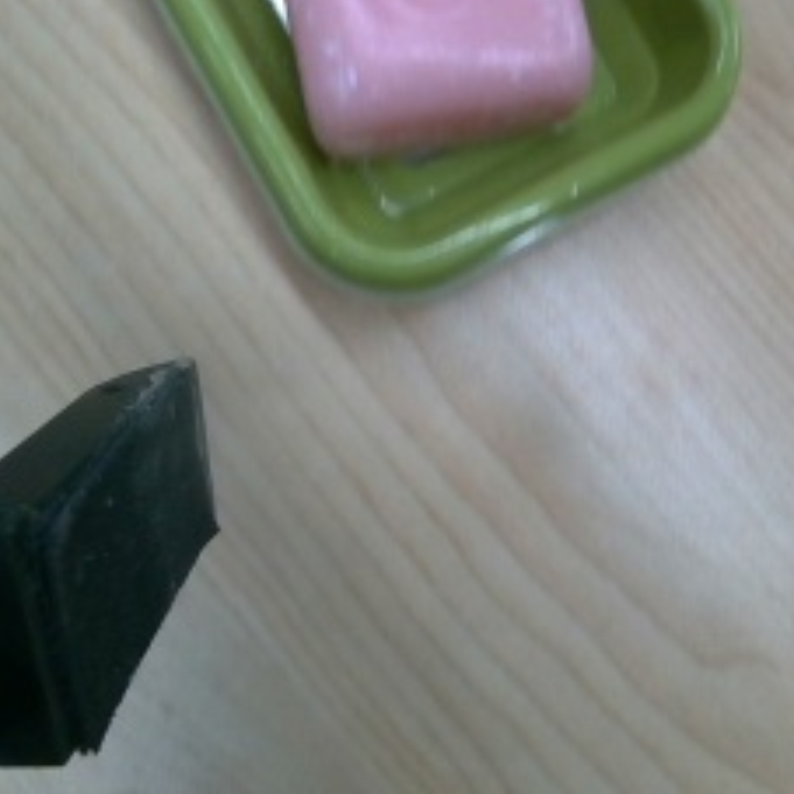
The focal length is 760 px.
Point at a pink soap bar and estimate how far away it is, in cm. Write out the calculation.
Pixel: (442, 36)
Edge pixels: (299, 55), (589, 55)
Size in the image = 589 - 299 = 290 px
Physical size ~ 5.2 cm
Depth = focal length * physical size / size in the image = 760 * 5.2 / 290 = 13.6 cm
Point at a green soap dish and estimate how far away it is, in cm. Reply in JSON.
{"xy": [379, 236], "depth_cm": 13.8}
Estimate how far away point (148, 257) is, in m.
0.166
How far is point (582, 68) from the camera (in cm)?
14.0
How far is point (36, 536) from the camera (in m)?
0.058
